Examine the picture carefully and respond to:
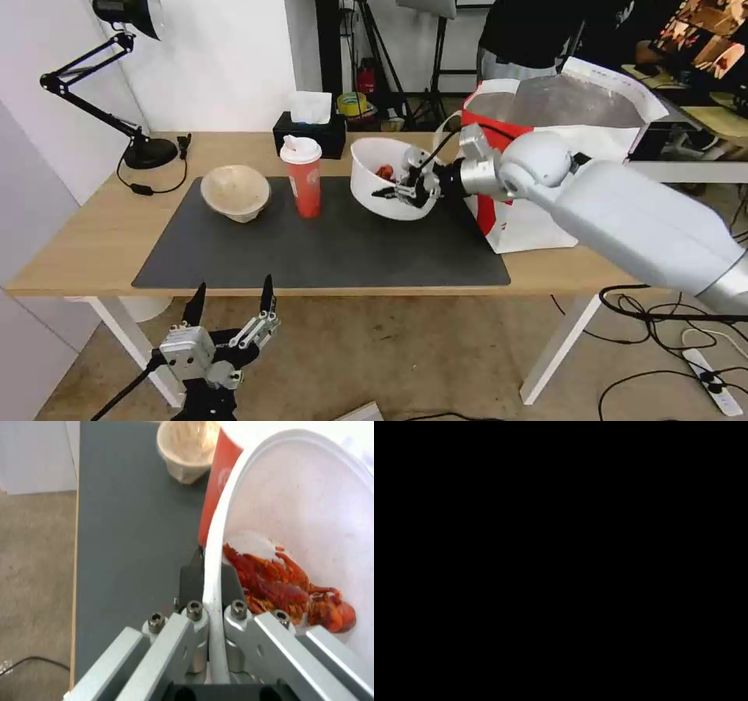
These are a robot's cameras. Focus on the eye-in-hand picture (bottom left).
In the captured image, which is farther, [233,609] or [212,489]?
[212,489]

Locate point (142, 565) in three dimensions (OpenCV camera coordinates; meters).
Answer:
(-0.076, 0.006, 0.321)

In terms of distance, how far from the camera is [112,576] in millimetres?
300

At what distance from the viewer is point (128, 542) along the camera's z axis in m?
0.34

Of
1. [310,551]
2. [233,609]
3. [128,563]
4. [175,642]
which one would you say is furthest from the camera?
[128,563]

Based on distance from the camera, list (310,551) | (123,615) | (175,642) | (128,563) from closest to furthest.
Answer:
(175,642), (310,551), (123,615), (128,563)

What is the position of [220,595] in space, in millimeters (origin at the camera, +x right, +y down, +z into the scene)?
(17, 14, 99)

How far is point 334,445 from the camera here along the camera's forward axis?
17.0cm

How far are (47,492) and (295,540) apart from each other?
1563mm

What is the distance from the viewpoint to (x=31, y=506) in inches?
47.66

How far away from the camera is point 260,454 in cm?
15.2

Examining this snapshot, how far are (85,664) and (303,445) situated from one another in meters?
0.30

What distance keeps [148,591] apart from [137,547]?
0.227 feet

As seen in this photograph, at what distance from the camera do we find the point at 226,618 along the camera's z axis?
0.09m

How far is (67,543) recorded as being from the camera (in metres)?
1.15

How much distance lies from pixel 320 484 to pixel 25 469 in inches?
60.98

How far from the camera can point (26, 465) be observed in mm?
1157

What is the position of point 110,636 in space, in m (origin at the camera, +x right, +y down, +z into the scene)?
(-0.105, 0.078, 0.259)

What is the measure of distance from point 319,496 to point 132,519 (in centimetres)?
29.4

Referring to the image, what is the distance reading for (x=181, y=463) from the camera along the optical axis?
36.8 cm

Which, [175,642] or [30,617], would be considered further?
[30,617]

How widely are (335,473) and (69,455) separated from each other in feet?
4.68

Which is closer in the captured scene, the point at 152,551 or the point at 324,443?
the point at 324,443
